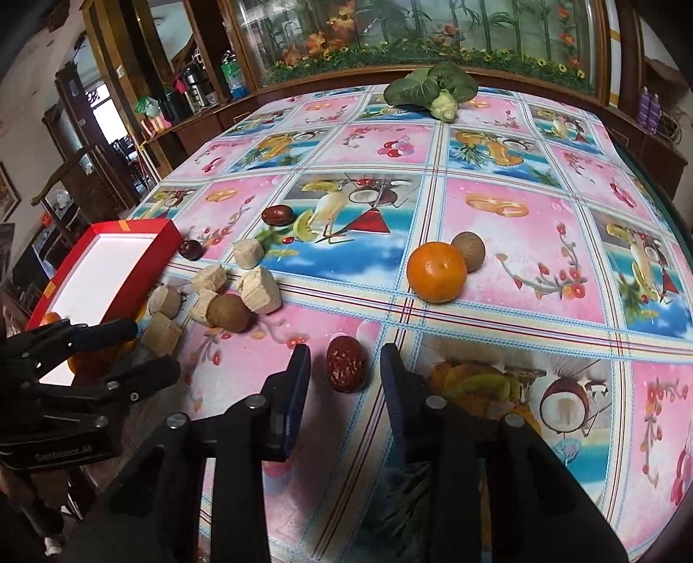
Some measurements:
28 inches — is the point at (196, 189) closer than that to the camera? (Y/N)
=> Y.
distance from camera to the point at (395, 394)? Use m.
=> Estimated at 0.083 meters.
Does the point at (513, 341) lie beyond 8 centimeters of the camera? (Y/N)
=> Y.
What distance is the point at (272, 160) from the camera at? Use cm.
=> About 29.5 centimeters.
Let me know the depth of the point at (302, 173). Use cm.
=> That's 25.0 centimeters.
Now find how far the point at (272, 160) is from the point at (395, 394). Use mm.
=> It's about 304 millimeters.
